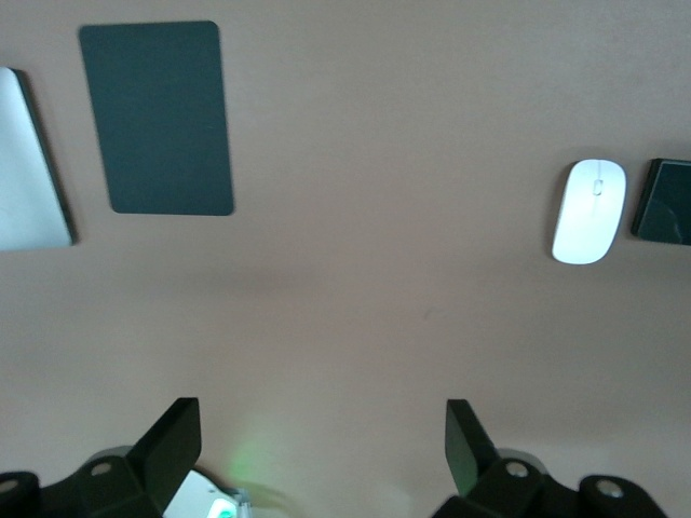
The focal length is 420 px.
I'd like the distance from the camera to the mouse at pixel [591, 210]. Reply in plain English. In camera coordinates, the mouse at pixel [591, 210] has a depth of 42.3 centimetres.
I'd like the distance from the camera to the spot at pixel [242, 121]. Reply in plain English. In camera coordinates, the spot at pixel [242, 121] has a depth of 46.4 centimetres.
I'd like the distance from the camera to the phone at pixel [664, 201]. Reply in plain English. In camera coordinates, the phone at pixel [664, 201] has a depth of 42.3 centimetres.
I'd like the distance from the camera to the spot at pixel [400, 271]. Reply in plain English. In camera coordinates, the spot at pixel [400, 271] has a depth of 49.9 centimetres.
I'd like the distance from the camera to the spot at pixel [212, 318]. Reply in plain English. In camera coordinates, the spot at pixel [212, 318] has a depth of 55.5 centimetres.
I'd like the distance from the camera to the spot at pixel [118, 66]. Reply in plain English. In camera coordinates, the spot at pixel [118, 66] has a depth of 45.9 centimetres.
